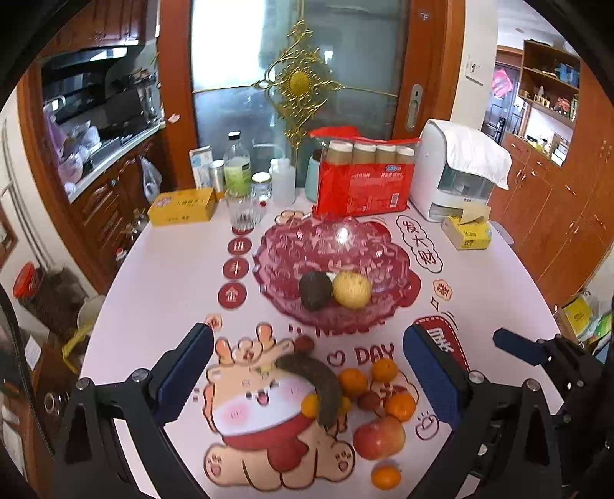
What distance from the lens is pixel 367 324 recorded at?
39.5 centimetres

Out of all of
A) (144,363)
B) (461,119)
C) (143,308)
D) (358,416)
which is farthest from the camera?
(461,119)

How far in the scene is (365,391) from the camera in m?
0.29

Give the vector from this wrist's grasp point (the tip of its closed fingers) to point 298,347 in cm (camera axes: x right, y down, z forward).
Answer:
(-1.0, 10.2, 22.0)

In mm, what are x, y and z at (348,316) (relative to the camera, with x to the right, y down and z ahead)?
(75, 99, 402)

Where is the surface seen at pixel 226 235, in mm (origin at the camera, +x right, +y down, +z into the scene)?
(-188, -59, 543)

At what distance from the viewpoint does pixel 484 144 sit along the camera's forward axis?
460 mm

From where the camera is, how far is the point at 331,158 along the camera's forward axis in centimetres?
49.8

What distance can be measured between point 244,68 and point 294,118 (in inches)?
8.46

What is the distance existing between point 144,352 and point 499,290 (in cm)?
79.9

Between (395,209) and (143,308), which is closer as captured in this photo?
(143,308)

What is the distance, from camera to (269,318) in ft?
1.30

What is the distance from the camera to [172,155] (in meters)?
0.59

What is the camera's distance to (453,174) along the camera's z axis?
516mm

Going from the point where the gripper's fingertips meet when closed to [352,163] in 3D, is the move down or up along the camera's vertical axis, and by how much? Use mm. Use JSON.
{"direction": "up", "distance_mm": 264}

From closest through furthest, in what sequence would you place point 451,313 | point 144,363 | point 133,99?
point 144,363, point 451,313, point 133,99

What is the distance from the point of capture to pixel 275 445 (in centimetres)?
24.8

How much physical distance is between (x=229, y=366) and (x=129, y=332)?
0.22m

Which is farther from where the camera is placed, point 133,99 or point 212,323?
point 133,99

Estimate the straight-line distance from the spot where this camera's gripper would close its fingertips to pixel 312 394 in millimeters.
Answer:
216

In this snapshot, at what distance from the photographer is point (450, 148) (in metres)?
0.45

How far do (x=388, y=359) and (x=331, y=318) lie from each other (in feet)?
0.40

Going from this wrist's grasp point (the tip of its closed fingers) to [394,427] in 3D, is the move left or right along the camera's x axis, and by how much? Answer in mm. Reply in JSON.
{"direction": "right", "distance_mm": 110}

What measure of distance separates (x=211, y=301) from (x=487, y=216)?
0.75 m

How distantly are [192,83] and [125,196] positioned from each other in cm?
122.7

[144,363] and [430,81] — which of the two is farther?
[430,81]

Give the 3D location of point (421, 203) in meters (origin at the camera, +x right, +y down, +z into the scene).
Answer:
(0.345, -0.169, 0.626)
